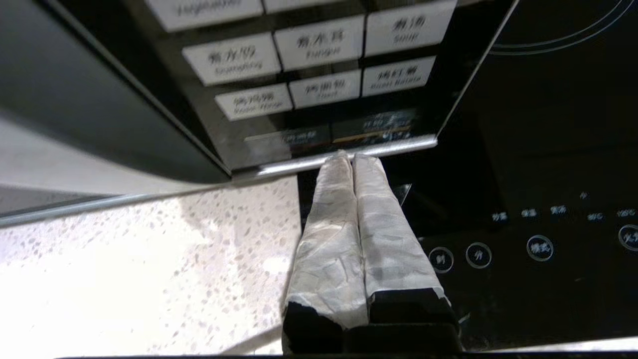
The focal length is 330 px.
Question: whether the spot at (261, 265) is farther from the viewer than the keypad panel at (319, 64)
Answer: Yes

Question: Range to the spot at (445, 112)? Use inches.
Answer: 5.4 inches

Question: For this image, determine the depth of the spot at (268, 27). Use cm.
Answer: 7.5 centimeters

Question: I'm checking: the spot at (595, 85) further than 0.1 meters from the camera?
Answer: Yes

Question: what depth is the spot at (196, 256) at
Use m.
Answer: 0.184 meters

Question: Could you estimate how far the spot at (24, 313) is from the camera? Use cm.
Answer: 18.2 centimeters

